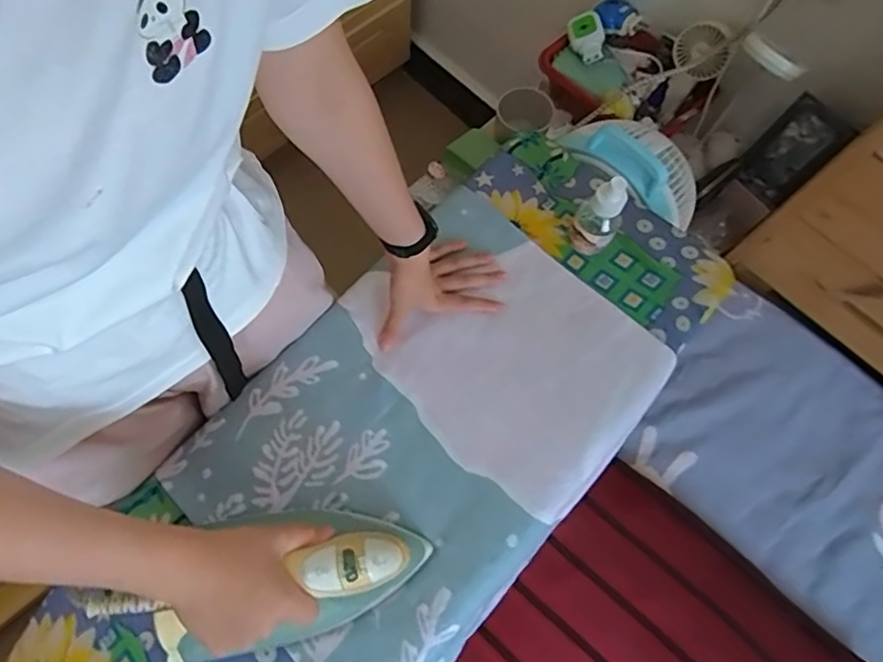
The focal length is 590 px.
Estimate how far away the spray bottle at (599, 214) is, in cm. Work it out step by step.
Edge pixels: (622, 177), (578, 250)
True span ≈ 9.0 cm
Span in the image = √((622 − 578)² + (250 − 177)²) = 85 px
Distance from the camera = focal length × true span ÷ span in the image = 590 × 9.0 ÷ 85 = 62.5 cm
